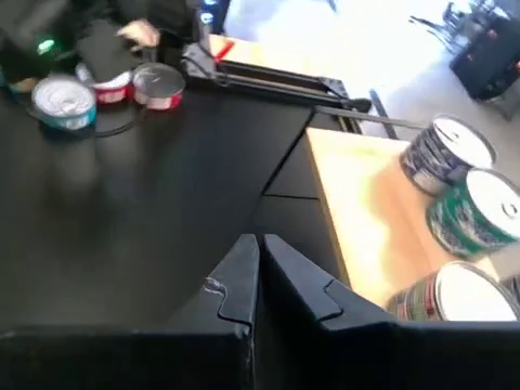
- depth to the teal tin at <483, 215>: 0.354 m
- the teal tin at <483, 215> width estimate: 0.076 m
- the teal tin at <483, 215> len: 0.107 m
